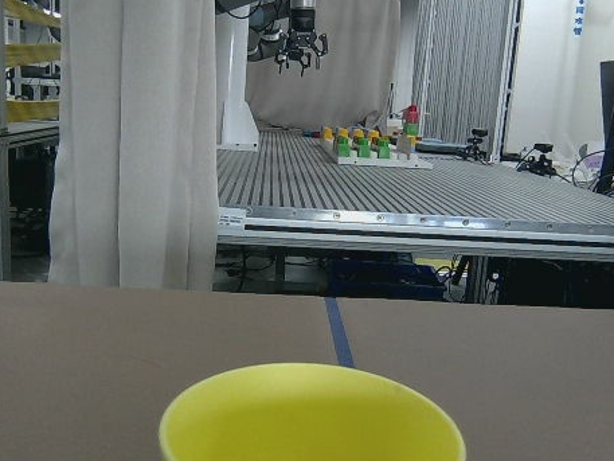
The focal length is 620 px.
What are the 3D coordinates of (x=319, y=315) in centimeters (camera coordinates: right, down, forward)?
(1.0, 6.8, 50.0)

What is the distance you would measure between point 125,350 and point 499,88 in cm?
211.4

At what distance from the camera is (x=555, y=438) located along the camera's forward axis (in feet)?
1.099

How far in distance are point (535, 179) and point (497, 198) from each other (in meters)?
0.526

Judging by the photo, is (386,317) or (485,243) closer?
(386,317)

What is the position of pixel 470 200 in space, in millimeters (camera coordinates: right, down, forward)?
(359, -65, 1364)

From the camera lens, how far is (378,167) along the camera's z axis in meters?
1.936

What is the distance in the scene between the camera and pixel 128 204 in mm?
1030

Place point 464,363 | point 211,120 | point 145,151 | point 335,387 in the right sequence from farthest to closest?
1. point 211,120
2. point 145,151
3. point 464,363
4. point 335,387

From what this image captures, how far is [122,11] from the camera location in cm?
100.0

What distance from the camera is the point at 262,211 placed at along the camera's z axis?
3.731 ft

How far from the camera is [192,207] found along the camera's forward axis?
3.614 ft

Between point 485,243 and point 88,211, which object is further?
point 485,243

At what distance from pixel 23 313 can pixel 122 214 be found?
1.913ft

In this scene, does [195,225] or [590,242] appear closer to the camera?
[195,225]

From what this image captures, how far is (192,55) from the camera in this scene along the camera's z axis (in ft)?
3.505

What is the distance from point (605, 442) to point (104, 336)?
0.318 meters

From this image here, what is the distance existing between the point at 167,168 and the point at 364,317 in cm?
63.9

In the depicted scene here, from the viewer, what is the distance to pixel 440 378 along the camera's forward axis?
0.401 meters

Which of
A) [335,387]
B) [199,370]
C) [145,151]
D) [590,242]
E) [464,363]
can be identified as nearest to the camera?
[335,387]

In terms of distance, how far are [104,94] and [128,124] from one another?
0.064 m

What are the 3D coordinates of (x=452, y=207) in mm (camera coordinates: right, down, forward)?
(289, -46, 1241)

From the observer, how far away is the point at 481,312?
528 mm
